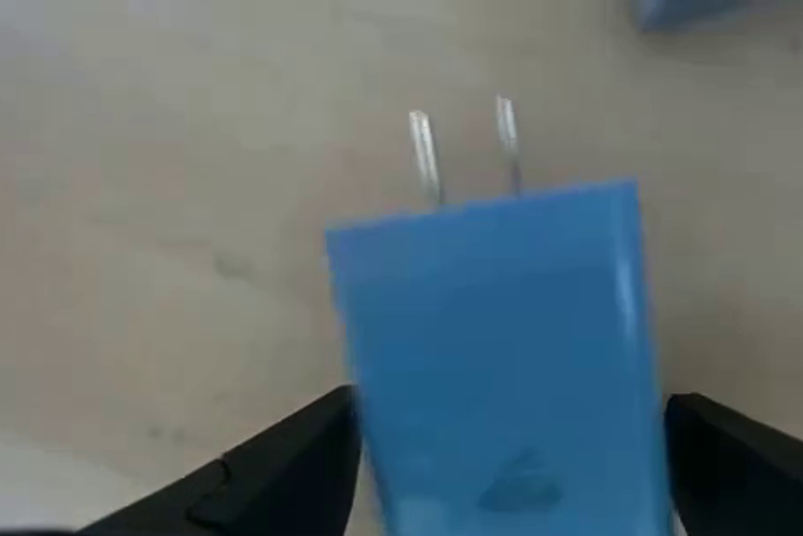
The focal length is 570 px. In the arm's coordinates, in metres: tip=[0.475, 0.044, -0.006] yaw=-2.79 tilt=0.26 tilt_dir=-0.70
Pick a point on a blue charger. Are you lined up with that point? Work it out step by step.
Blue charger: at (501, 380)
Where the gripper would land: (518, 409)
Gap right in the picture: about -0.002 m
Gap up in the picture: about 0.010 m
Picture right, in the arm's axes = (cos(yaw), sin(yaw)) = (cos(-2.79), sin(-2.79)) = (-0.939, -0.344)
Picture up, in the arm's axes = (-sin(yaw), cos(yaw)) = (0.344, -0.939)
Move = gap right * picture right + gap up * picture up = -0.002 * (-0.939, -0.344) + 0.010 * (0.344, -0.939) = (0.005, -0.009) m
Goal = tip + move = (0.475, 0.044) + (0.005, -0.009) = (0.480, 0.035) m
Length of the move = sqrt(0.005^2 + (-0.009)^2) = 0.010 m
Lined up (within 0.02 m)? 0.010 < 0.02, so yes
